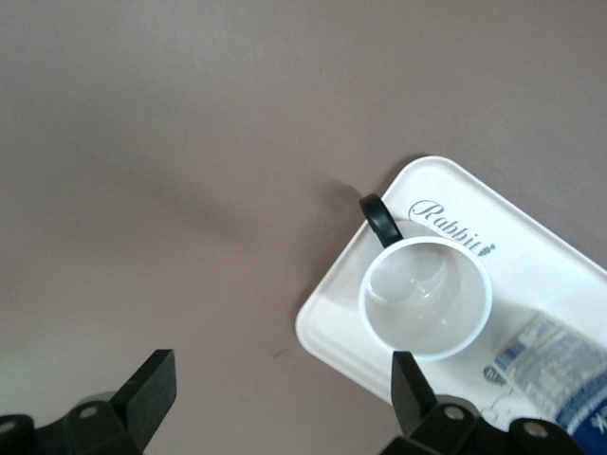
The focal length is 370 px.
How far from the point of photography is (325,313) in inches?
14.03

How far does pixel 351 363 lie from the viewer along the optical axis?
36.7 cm

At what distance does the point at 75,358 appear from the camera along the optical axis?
0.384 m

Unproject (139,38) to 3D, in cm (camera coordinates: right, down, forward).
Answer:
(-14.5, -16.9, 31.8)

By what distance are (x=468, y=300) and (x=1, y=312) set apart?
453 mm

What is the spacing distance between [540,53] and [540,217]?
141 millimetres

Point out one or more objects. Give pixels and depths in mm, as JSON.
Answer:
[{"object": "milk", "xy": [569, 374], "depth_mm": 283}, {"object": "tray", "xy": [332, 326], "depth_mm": 359}, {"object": "cup", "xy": [427, 298], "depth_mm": 345}]

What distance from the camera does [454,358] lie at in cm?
36.3

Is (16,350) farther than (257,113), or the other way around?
(16,350)

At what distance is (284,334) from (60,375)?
24.7 centimetres

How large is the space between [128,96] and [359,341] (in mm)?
315

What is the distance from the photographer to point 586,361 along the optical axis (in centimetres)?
28.5

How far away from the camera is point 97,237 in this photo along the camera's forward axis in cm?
35.6

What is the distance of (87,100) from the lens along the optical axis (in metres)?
0.330

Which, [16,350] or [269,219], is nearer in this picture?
[269,219]

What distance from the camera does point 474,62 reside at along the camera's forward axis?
310 millimetres

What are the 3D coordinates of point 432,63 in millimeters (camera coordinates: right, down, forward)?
(107, -144, 311)

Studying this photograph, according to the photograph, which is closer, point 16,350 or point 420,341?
point 420,341
